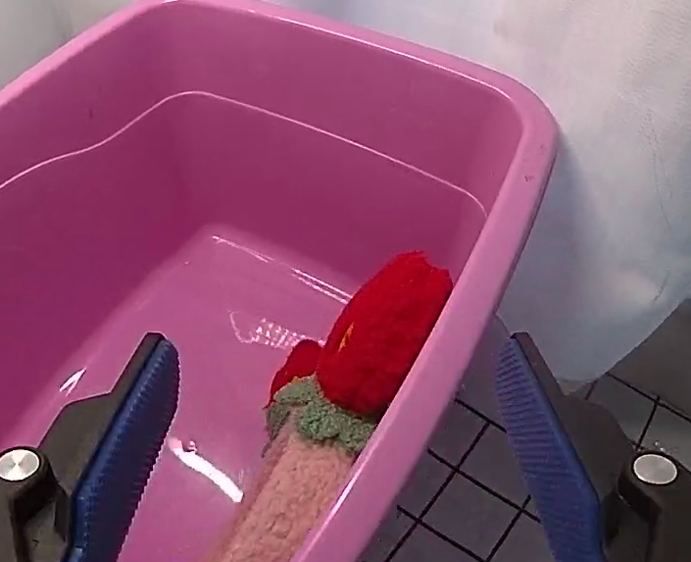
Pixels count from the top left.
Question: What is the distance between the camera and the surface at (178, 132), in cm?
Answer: 37.4 centimeters.

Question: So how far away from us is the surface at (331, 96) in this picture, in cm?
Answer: 31.5 centimeters.

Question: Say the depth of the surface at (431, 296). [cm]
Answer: 22.3 centimeters.

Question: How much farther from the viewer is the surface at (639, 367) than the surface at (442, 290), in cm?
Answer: 14.4 centimeters.

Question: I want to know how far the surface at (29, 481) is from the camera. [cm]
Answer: 7.3 centimeters.

